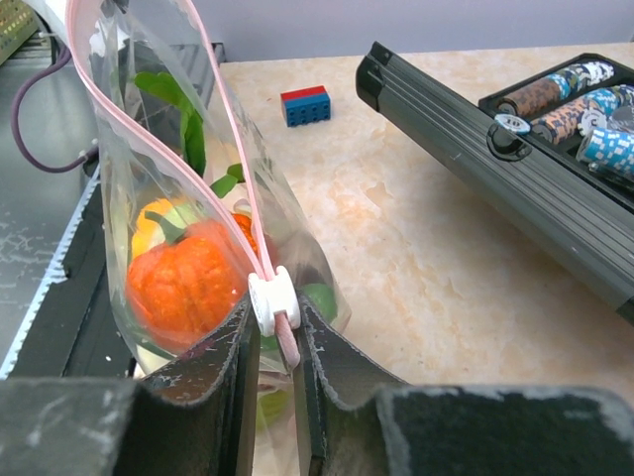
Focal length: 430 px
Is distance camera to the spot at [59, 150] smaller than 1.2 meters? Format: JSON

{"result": true}

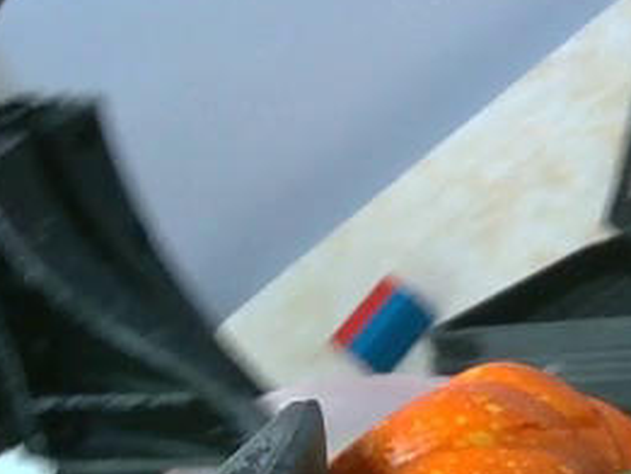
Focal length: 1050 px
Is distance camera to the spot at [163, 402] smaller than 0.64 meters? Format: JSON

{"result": true}

